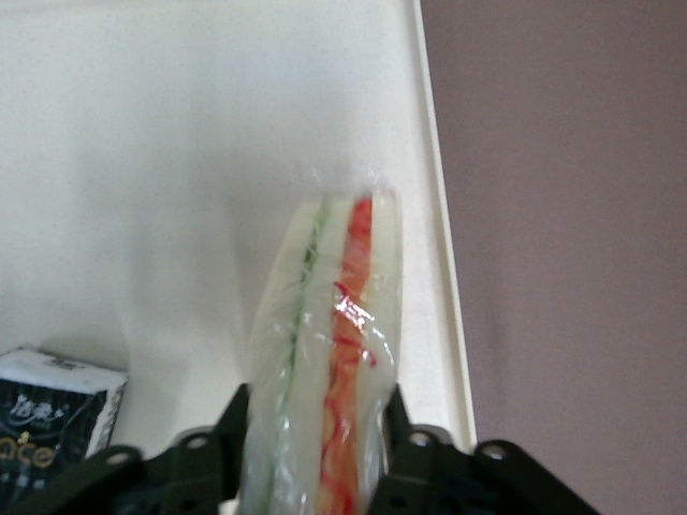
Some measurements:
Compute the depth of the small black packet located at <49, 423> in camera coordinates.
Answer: It's about 0.176 metres away.
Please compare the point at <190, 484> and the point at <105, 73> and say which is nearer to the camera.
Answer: Closer: the point at <190, 484>
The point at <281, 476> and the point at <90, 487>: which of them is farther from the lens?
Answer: The more distant is the point at <281, 476>.
